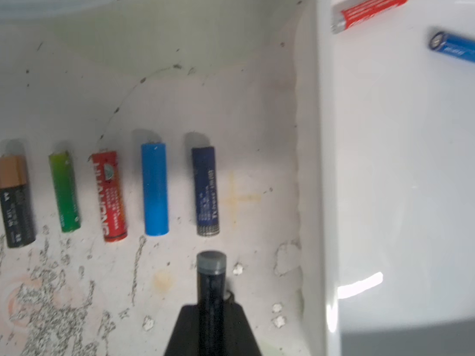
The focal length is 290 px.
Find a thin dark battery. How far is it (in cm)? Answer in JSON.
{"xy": [200, 154], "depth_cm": 15.9}
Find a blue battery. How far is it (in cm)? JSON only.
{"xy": [457, 46], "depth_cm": 15.8}
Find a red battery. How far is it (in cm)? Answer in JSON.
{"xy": [105, 163], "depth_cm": 15.8}
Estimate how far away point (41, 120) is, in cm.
16.9
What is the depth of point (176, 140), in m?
0.170
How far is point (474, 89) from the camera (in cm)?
16.6
